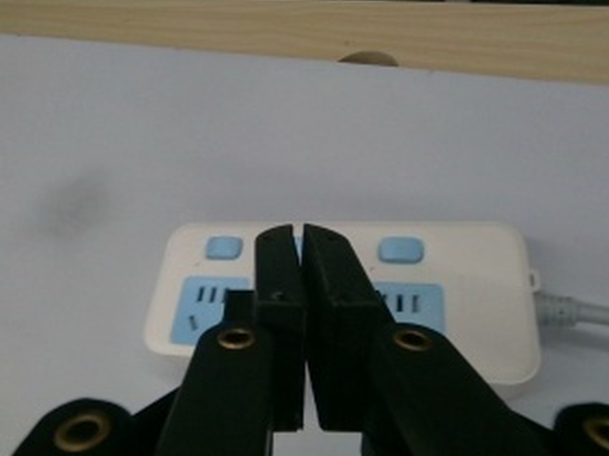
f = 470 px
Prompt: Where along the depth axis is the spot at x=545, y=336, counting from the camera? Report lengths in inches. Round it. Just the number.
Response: 8

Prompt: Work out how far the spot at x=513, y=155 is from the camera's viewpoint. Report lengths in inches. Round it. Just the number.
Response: 10

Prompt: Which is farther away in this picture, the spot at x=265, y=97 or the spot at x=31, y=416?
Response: spot at x=265, y=97

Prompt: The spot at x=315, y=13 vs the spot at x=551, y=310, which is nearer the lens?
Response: spot at x=551, y=310

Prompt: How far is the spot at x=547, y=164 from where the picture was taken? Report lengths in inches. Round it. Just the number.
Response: 10

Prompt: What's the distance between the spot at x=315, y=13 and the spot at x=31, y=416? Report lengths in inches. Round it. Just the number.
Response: 14

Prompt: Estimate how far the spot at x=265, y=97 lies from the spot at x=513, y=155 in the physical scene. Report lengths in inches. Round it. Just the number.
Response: 6

